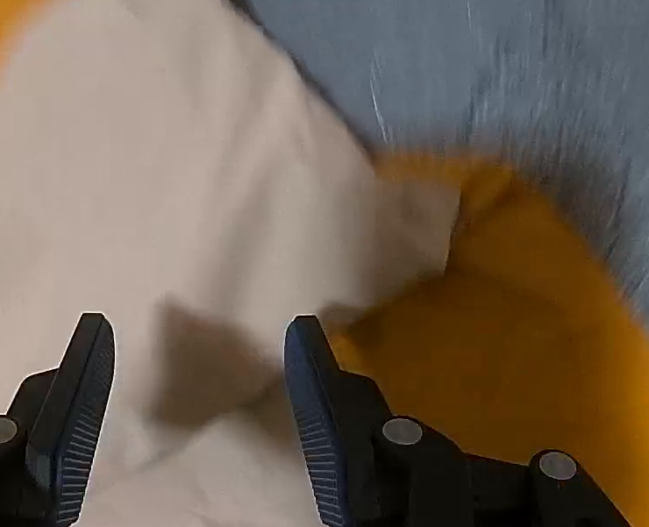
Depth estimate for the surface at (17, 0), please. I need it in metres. 0.200
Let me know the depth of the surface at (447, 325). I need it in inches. 6.5
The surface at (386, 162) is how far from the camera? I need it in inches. 7.3
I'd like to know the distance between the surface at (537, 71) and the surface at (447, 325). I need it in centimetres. 9.8
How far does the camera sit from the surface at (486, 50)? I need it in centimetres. 18.4
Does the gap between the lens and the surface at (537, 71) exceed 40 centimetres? no
